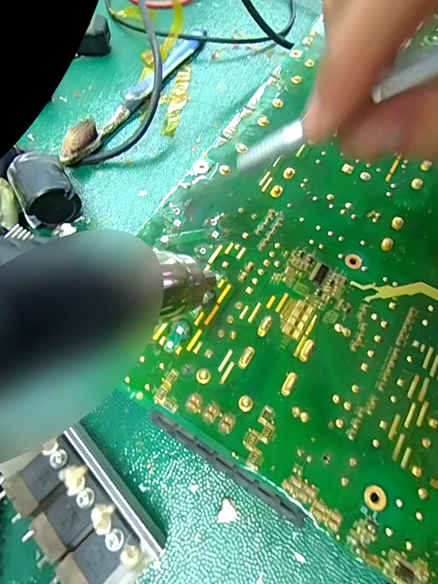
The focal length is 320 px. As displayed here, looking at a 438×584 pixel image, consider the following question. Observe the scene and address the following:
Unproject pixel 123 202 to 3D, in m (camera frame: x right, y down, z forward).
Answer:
(-0.061, -0.057, 0.204)

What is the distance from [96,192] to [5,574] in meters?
0.194

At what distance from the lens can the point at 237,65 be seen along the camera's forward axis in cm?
26.8

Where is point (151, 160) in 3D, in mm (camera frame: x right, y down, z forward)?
(-47, -91, 221)

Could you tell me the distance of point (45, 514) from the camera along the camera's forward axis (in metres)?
0.123

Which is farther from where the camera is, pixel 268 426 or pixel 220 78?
pixel 220 78

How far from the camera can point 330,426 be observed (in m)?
0.121

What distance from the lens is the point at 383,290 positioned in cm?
14.2

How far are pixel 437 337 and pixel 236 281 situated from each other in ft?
0.288

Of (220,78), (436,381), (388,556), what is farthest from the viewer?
(220,78)

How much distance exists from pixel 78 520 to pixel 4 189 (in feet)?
0.551

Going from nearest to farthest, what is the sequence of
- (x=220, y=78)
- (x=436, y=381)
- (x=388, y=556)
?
(x=388, y=556) < (x=436, y=381) < (x=220, y=78)

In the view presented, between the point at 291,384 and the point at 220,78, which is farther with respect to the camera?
the point at 220,78

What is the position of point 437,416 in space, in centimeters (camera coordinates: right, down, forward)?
(8.4, 4.8, 12.2)

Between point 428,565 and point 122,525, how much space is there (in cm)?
10.7

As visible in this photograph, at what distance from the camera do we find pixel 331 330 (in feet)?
0.444

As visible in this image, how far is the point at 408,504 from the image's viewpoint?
11.1 cm

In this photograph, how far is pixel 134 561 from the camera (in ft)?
0.391

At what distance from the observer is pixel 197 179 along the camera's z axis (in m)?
0.167

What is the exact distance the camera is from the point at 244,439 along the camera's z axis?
12.0cm

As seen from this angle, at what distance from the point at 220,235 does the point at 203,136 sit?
0.117m

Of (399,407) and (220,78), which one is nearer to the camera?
(399,407)

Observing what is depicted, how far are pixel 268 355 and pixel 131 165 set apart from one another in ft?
0.537
